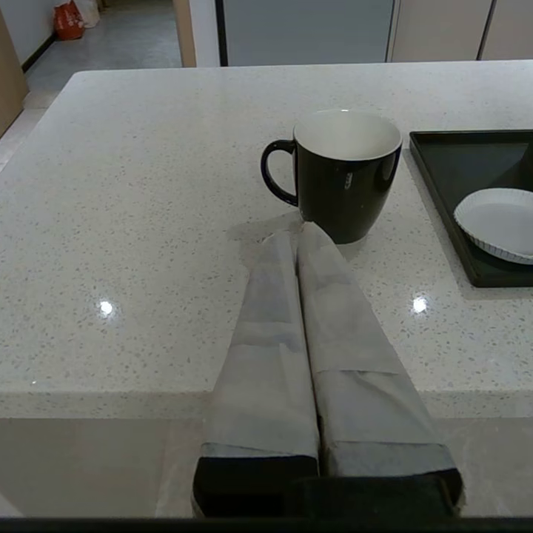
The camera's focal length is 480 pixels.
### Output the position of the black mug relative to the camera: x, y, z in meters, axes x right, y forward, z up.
0.081, 0.451, 0.117

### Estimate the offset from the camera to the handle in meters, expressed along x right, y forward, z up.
0.025, 0.425, 0.112

